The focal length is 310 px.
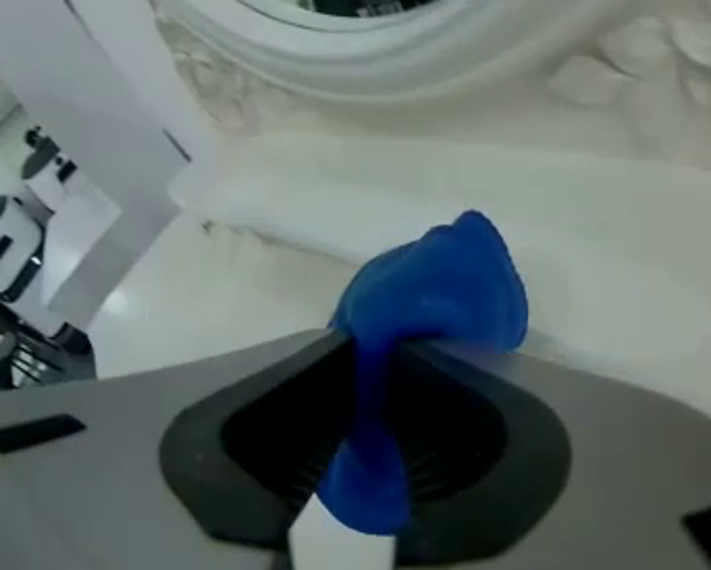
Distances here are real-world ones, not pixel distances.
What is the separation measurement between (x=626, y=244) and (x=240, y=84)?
38.6 centimetres

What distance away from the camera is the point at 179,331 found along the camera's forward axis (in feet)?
1.32

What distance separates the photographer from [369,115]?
0.24 m

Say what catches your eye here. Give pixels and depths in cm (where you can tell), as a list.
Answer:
- cloth (427, 294): 10.4 cm
- tabletop (693, 298)

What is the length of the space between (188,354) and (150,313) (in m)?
0.14

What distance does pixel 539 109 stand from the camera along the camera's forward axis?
0.15 m

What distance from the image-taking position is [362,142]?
0.27 m

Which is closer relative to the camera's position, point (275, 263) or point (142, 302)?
point (275, 263)

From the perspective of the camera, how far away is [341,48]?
0.18 meters

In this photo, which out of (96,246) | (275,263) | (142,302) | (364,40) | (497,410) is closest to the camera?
(497,410)

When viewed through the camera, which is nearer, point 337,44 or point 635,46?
point 635,46

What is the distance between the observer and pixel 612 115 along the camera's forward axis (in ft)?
0.42

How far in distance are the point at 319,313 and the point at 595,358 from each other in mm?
243

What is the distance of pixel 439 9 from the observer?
0.13 m

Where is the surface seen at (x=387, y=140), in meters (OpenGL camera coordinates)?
(0.029, 0.128, -0.258)

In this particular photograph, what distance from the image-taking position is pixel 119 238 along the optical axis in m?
0.80

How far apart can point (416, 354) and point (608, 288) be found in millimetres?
113

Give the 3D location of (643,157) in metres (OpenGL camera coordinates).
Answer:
(0.179, 0.065, -0.139)
